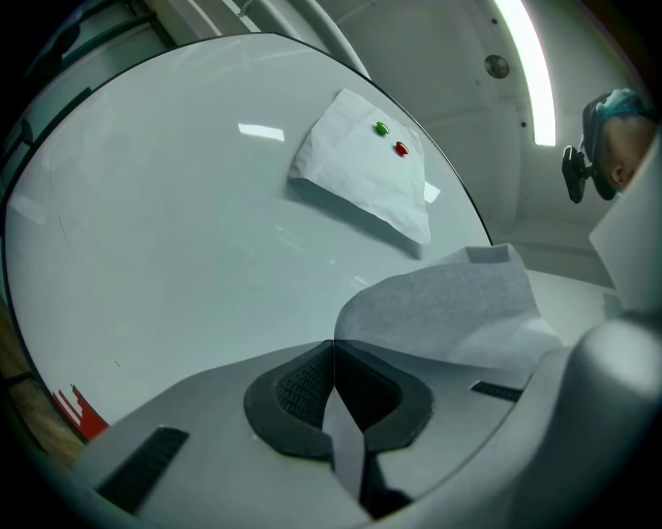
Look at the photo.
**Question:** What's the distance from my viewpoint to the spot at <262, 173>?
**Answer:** 12.9 centimeters.

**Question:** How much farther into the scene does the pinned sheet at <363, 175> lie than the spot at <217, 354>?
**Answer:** 8.1 centimeters.

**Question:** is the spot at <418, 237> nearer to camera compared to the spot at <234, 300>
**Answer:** No.

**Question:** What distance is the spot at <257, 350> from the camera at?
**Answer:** 10.7 centimeters.

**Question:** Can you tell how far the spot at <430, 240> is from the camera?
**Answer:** 22.5 centimeters.

